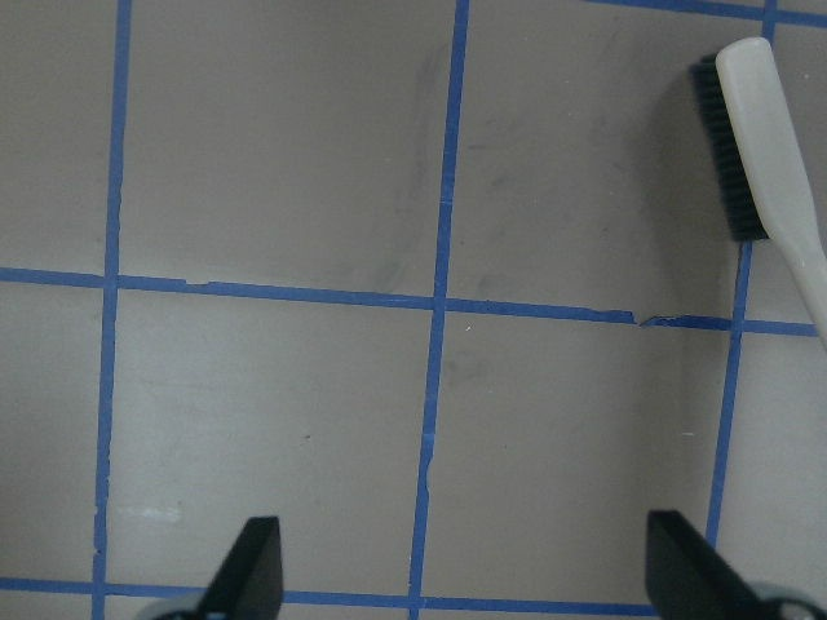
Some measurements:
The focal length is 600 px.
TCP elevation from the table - 30.2 cm
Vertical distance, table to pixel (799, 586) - 0.0 cm
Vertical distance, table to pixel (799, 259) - 5.7 cm
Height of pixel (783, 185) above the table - 5.1 cm
